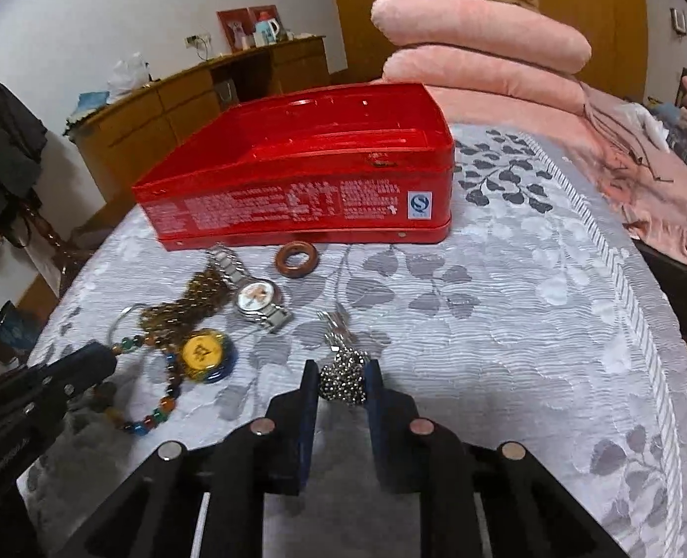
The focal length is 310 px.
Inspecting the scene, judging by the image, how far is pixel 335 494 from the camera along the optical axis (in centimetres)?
10.2

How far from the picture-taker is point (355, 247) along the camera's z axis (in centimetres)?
20.5

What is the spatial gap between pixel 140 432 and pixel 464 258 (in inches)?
8.75

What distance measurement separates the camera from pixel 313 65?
7.035 ft

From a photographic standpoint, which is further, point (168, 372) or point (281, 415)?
point (168, 372)

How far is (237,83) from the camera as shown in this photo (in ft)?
5.66

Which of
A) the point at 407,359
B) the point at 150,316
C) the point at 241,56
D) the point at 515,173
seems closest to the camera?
the point at 407,359

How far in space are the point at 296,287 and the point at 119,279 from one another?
182 millimetres

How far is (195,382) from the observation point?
5.77 inches

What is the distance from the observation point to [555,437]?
9.9 centimetres

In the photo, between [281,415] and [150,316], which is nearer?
[281,415]

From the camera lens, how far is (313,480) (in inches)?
4.23

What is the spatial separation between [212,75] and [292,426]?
2.06 metres

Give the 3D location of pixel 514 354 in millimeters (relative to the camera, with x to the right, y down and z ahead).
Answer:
(87, 37, 133)

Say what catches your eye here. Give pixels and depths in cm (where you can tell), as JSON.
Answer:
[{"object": "wristwatch", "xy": [257, 299], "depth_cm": 17.6}, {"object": "open red tin", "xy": [301, 190], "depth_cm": 18.1}, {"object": "wooden ring", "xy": [297, 260]}, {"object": "bunched silver ball chain", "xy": [343, 380]}, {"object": "grey-white floral bedspread", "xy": [514, 343], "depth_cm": 13.8}]

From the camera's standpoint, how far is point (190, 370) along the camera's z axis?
0.480 feet

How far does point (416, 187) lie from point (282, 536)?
190mm

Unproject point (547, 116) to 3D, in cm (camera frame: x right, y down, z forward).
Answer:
(52.7, -43.2, 57.1)
